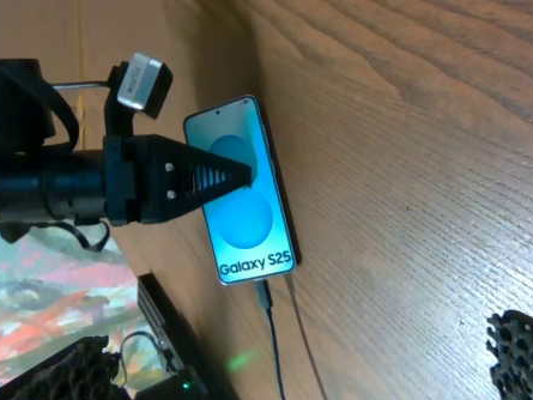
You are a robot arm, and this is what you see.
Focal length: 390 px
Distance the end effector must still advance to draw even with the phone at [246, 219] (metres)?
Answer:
About 0.217 metres
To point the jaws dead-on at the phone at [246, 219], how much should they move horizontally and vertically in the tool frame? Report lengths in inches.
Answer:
1.4 inches left / 2.6 inches down
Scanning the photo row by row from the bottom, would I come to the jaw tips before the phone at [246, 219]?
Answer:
Yes
